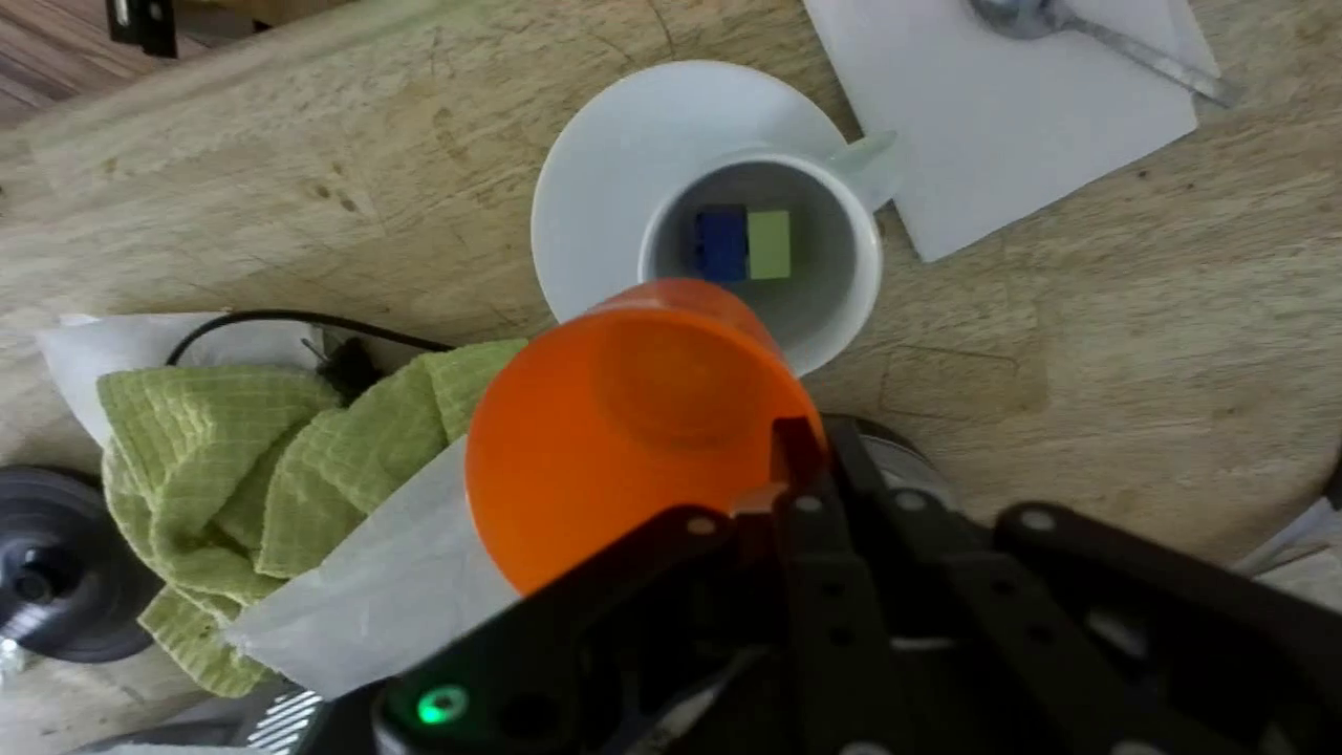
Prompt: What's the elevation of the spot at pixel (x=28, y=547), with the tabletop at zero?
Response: It's 0.021 meters up.

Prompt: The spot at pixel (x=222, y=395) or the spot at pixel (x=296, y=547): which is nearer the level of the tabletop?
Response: It's the spot at pixel (x=222, y=395).

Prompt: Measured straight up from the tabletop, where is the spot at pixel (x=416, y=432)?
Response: It's 0.033 meters up.

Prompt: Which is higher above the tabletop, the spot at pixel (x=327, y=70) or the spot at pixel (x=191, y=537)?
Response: It's the spot at pixel (x=191, y=537).

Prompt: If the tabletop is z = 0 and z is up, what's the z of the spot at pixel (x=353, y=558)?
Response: It's 0.083 meters up.

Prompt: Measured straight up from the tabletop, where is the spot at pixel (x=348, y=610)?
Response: It's 0.094 meters up.

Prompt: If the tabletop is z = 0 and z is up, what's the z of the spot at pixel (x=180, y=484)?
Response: Its height is 0.068 meters.

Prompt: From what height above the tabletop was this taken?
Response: It's 0.406 meters up.

